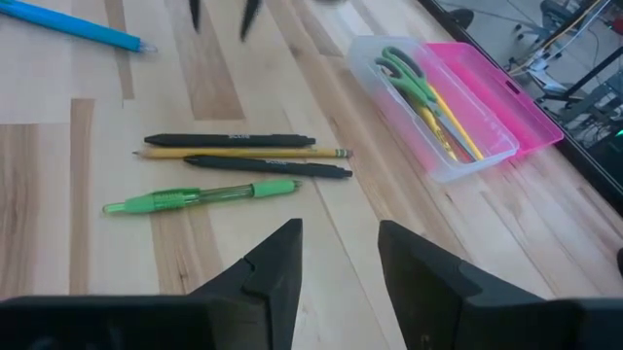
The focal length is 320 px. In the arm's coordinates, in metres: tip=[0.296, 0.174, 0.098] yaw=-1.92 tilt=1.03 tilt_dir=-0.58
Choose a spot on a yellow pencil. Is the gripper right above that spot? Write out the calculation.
Yellow pencil: pixel (243, 152)
Where the gripper would land: (261, 312)
Error right in the image ≈ -0.027 m
Error up in the image ≈ 0.125 m
Image right, in the arm's axes = (cos(yaw), sin(yaw)) = (cos(-1.92), sin(-1.92)) = (-0.342, -0.940)
Image up, in the arm's axes = (-sin(yaw), cos(yaw)) = (0.940, -0.342)
Move = error right × image right + error up × image up = -0.027 × (-0.342, -0.940) + 0.125 × (0.940, -0.342) = (0.127, -0.017) m
Goal = tip + move = (0.296, 0.174) + (0.127, -0.017) = (0.423, 0.157) m
Length of the move = √(0.127² + (-0.017)²) = 0.128 m
Lined up (within 0.02 m)? 0.128 ≥ 0.02, so no
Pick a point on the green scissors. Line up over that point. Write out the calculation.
Green scissors: pixel (407, 79)
Where the gripper would land: (261, 312)
Error right in the image ≈ 0.157 m
Error up in the image ≈ 0.291 m
Image right, in the arm's axes = (cos(yaw), sin(yaw)) = (cos(-1.92), sin(-1.92)) = (-0.342, -0.940)
Image up, in the arm's axes = (-sin(yaw), cos(yaw)) = (0.940, -0.342)
Move = error right × image right + error up × image up = 0.157 × (-0.342, -0.940) + 0.291 × (0.940, -0.342) = (0.220, -0.247) m
Goal = tip + move = (0.296, 0.174) + (0.220, -0.247) = (0.516, -0.073) m
Length of the move = √(0.220² + (-0.247)²) = 0.331 m
Already lined up (within 0.02 m)? 0.331 ≥ 0.02, so no
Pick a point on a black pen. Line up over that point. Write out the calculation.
Black pen: pixel (229, 139)
Where the gripper would land: (261, 312)
Error right in the image ≈ -0.041 m
Error up in the image ≈ 0.134 m
Image right, in the arm's axes = (cos(yaw), sin(yaw)) = (cos(-1.92), sin(-1.92)) = (-0.342, -0.940)
Image up, in the arm's axes = (-sin(yaw), cos(yaw)) = (0.940, -0.342)
Move = error right × image right + error up × image up = -0.041 × (-0.342, -0.940) + 0.134 × (0.940, -0.342) = (0.140, -0.007) m
Goal = tip + move = (0.296, 0.174) + (0.140, -0.007) = (0.436, 0.167) m
Length of the move = √(0.140² + (-0.007)²) = 0.140 m
Already lined up (within 0.02 m)? 0.140 ≥ 0.02, so no
